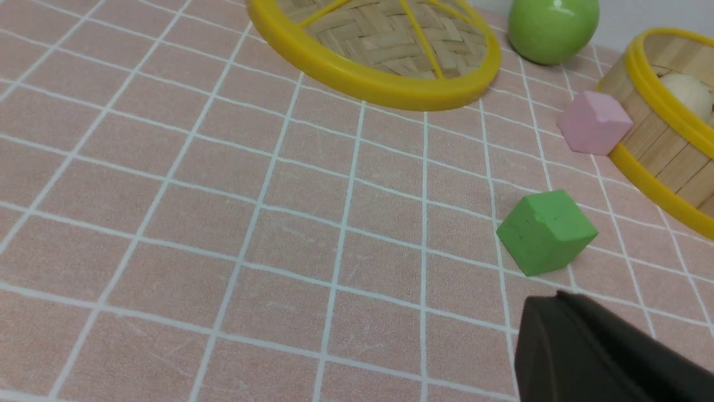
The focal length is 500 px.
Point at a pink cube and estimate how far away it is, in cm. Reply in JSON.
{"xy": [594, 122], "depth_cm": 37.8}
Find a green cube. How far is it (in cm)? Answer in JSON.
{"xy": [545, 231], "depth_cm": 27.2}
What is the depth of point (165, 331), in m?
0.201
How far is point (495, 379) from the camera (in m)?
0.235
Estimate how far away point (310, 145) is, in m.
0.302
